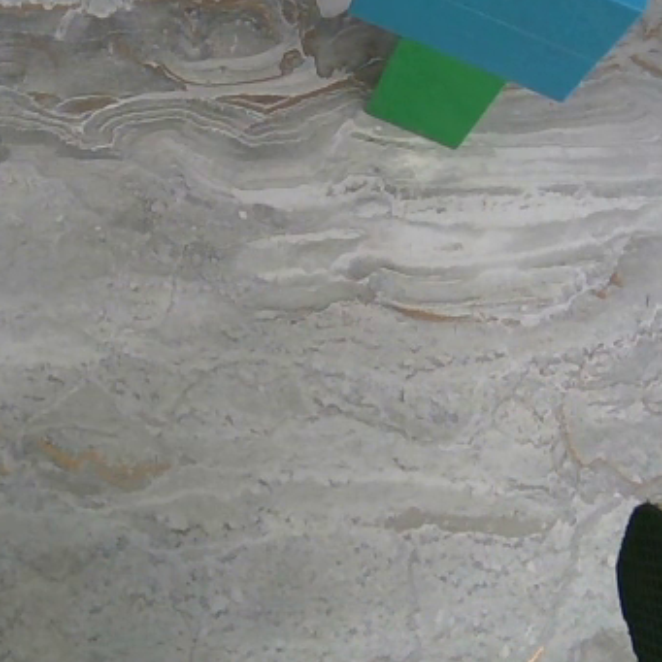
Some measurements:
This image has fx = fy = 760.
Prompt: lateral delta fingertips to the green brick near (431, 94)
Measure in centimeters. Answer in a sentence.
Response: Measured left/right from the fingertips, the green brick near (431, 94) sits 4.1 cm right.

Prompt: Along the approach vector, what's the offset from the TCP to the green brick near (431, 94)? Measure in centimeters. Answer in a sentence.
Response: The forward distance from the fingertips along the gripper's pointing direction to the green brick near (431, 94) is 15.3 cm.

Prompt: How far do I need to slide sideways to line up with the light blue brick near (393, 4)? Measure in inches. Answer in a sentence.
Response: Centering the tool tip on the light blue brick near (393, 4) calls for a sideways translation of 1.0 in right.

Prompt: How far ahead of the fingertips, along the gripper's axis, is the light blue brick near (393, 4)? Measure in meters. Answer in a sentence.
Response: The gripper's remaining advance to be level with the light blue brick near (393, 4) is 0.135 m.

